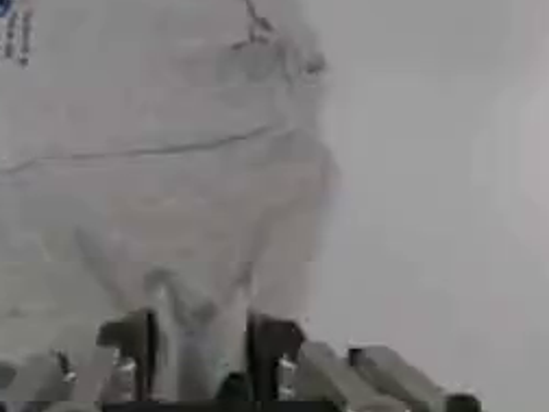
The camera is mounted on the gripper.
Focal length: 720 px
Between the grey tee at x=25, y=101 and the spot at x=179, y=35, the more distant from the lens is the spot at x=179, y=35.
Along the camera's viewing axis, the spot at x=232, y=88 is 38.0 cm out.
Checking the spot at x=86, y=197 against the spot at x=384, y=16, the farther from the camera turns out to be the spot at x=384, y=16.
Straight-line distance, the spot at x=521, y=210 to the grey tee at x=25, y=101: 24.2 cm.
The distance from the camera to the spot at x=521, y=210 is 31.4 cm.
